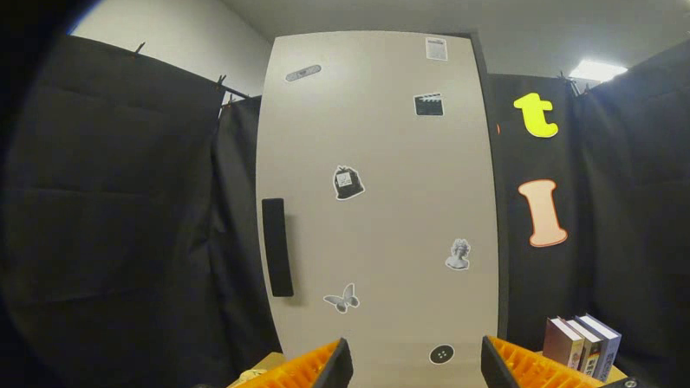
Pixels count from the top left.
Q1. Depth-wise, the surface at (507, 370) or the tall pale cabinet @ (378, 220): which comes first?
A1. That would be the surface at (507, 370).

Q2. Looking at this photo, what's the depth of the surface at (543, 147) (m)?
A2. Estimated at 0.849 meters.

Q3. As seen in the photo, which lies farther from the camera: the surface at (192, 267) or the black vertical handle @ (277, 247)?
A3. The surface at (192, 267) is further away.

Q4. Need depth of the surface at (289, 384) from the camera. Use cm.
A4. Approximately 9.1 centimeters.

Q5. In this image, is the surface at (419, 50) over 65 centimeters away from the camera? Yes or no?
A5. No.

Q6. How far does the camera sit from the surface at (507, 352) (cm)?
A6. Around 9.7 centimeters.

